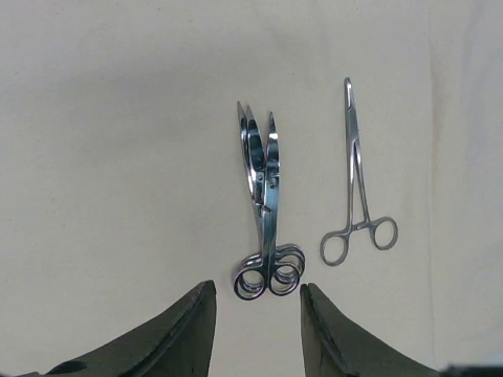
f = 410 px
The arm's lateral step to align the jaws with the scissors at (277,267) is 6 millimeters to the right.
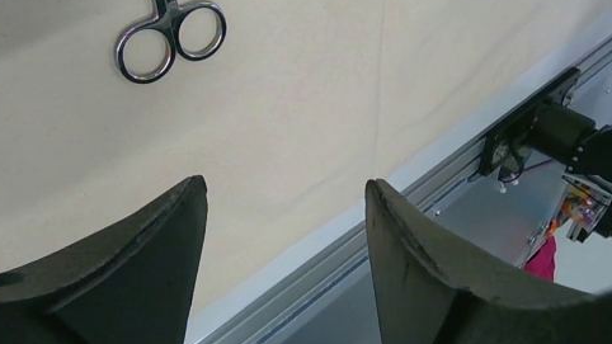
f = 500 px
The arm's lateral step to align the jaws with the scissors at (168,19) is 54 millimeters to the left.
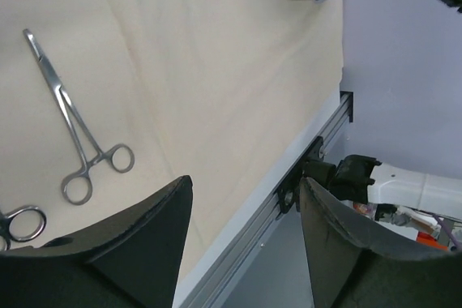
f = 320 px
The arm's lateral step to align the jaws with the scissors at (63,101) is 146 millimeters to the left.
